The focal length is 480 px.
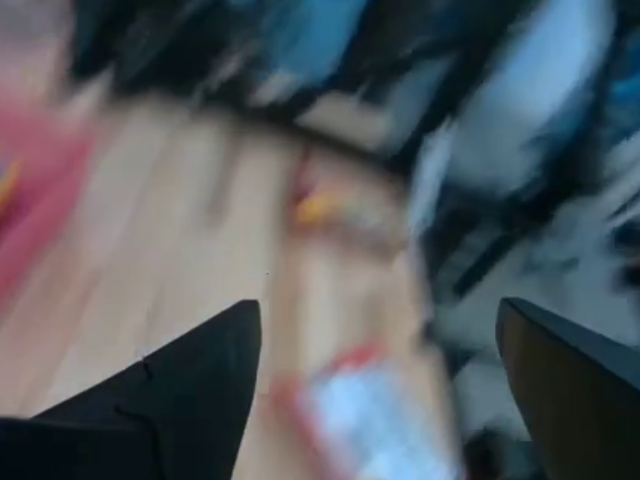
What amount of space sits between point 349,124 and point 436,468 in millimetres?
498

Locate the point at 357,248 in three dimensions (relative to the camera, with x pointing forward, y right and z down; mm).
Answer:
(556, 44, 9)

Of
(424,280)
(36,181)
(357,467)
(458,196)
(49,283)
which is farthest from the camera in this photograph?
(458,196)

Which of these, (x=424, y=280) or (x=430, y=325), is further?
(x=424, y=280)

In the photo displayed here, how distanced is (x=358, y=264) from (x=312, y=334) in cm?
12.4

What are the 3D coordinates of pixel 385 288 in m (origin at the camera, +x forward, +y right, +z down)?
(0.525, 0.072, 0.053)

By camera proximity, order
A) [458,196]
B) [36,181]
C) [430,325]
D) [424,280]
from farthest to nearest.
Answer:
[458,196]
[424,280]
[430,325]
[36,181]

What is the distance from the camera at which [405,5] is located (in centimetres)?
57.4

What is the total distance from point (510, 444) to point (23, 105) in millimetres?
473

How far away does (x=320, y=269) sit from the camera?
1.656 ft

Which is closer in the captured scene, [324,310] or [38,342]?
[38,342]

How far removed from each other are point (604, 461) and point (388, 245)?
517 millimetres

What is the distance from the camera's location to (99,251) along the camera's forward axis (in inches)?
16.17

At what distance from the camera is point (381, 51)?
60.7 cm

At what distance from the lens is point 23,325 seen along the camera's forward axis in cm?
34.1

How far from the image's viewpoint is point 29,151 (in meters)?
0.418

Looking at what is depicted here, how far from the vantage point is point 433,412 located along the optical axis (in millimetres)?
428

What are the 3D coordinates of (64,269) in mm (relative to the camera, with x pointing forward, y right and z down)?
(386, -199, 23)

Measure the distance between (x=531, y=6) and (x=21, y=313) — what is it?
0.592 m

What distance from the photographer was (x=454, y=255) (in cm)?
78.9

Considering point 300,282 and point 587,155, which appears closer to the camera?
point 300,282

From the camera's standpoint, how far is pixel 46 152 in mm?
420

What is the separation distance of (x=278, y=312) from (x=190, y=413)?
1.230 ft
